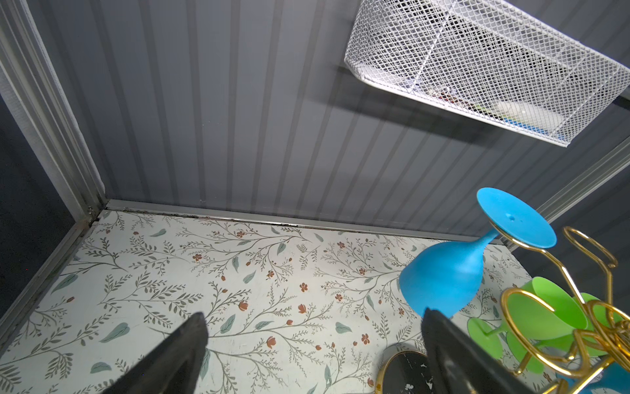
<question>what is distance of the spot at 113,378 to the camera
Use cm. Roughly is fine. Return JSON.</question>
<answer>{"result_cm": 28}</answer>
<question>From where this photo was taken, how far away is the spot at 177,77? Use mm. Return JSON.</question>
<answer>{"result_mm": 349}</answer>
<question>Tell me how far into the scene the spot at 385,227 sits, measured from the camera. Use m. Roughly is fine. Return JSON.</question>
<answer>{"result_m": 0.67}</answer>
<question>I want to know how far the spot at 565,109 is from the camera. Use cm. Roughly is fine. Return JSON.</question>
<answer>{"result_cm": 35}</answer>
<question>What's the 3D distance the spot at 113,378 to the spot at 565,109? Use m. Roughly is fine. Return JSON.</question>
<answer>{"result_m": 0.75}</answer>
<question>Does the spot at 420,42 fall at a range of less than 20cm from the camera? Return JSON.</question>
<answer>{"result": false}</answer>
